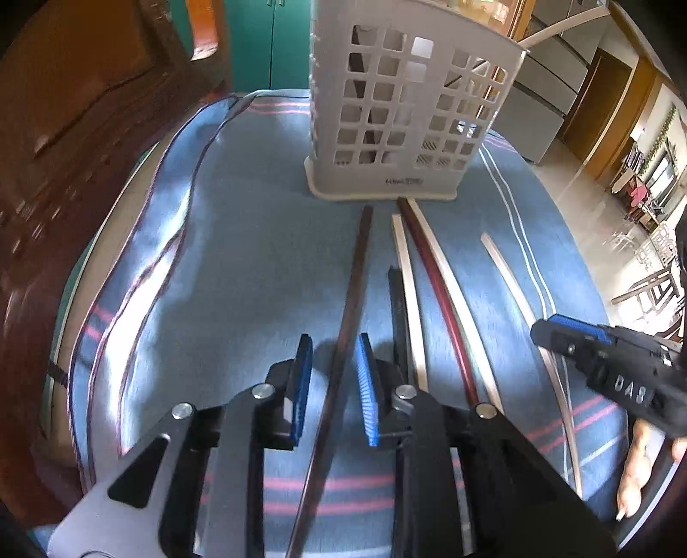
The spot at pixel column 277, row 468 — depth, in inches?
3.8 inches
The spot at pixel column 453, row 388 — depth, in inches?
5.0 inches
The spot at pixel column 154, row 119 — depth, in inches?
4.6 inches
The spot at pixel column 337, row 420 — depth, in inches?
4.5 inches
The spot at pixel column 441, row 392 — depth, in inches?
5.0 inches
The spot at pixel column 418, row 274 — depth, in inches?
6.5 inches
